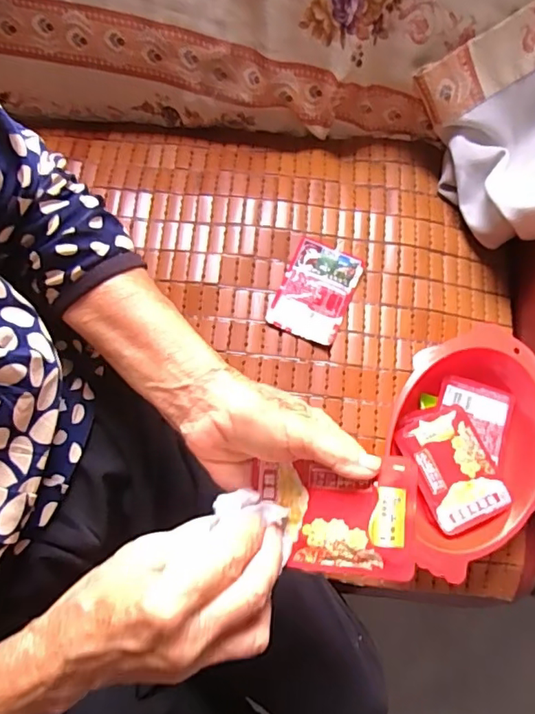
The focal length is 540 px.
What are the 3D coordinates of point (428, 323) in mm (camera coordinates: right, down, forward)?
(163, -34, 547)

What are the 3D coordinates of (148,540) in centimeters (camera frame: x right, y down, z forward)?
(-6.9, 10.6, 31.3)

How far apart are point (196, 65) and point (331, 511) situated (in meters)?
0.460

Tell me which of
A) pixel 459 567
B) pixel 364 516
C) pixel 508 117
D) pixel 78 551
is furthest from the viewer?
pixel 508 117

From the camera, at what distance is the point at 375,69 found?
530 millimetres

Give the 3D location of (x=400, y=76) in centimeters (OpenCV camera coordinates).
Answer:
(13.3, -28.2, 54.1)

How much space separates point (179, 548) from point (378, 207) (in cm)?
41.8

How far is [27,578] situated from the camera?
34.1cm

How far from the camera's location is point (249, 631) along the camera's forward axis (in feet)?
0.968

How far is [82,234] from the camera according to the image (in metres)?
0.329

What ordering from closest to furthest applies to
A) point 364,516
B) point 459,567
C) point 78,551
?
point 364,516, point 78,551, point 459,567

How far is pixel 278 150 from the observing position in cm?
60.6

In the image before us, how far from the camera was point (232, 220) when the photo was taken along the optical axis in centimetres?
56.8

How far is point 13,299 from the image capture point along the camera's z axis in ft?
1.046

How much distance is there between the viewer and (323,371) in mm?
525

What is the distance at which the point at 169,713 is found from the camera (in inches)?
17.74

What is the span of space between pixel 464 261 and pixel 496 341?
0.122 m

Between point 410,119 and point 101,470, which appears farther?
point 410,119

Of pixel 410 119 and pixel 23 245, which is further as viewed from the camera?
pixel 410 119

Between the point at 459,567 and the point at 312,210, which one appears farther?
the point at 312,210

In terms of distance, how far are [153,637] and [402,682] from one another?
0.762 m

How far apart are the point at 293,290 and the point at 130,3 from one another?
0.311 m

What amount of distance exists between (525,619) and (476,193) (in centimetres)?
67.7
